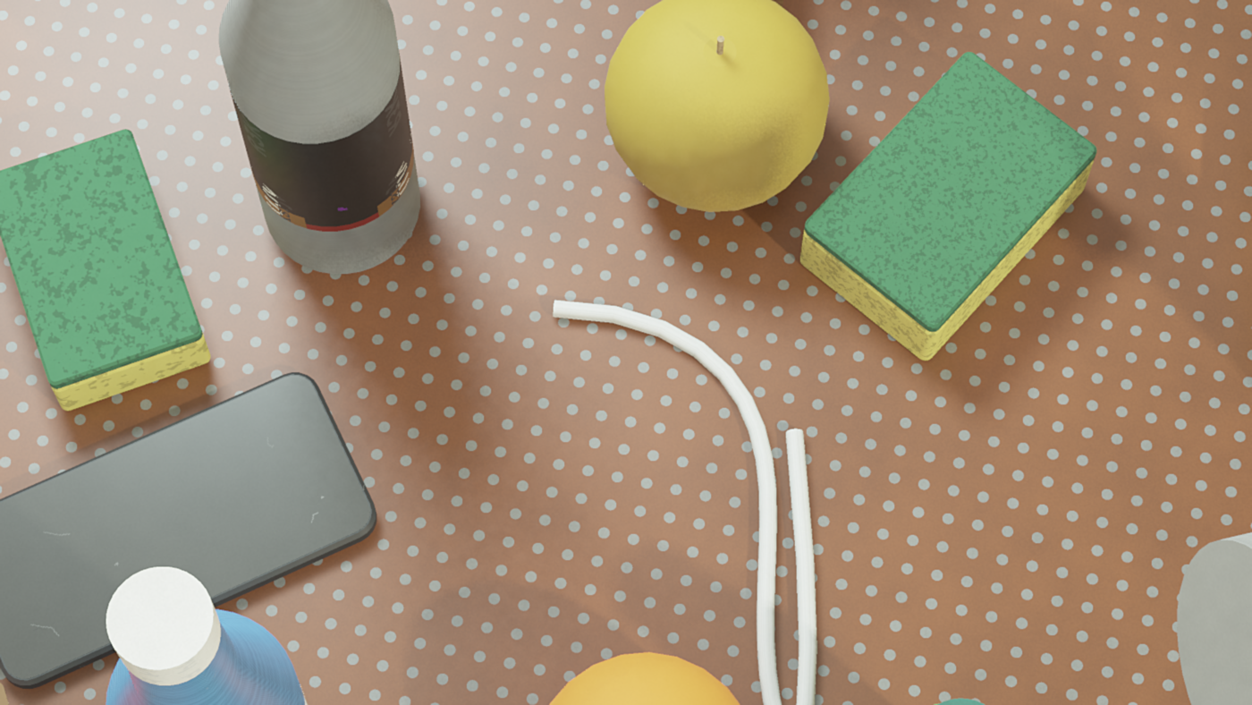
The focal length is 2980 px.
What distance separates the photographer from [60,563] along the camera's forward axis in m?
1.078

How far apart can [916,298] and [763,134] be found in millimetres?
82

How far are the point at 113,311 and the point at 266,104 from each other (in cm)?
13.2

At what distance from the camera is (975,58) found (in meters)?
1.123

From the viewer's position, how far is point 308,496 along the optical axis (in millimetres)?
1088

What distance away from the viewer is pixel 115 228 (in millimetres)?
1103

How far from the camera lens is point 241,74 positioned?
0.998 m

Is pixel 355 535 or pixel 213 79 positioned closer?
pixel 355 535

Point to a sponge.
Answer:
(946,205)

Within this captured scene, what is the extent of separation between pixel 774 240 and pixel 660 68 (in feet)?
0.303

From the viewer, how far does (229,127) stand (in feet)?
3.777

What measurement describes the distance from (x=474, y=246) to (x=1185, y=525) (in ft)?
0.935

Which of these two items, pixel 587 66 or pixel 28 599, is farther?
pixel 587 66

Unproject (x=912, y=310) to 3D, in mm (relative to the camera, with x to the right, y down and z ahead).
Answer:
(104, -15, 1086)

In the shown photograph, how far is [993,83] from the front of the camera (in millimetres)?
1120

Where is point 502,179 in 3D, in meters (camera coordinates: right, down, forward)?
(-0.047, -0.066, 1.143)

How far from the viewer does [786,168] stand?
1094 mm
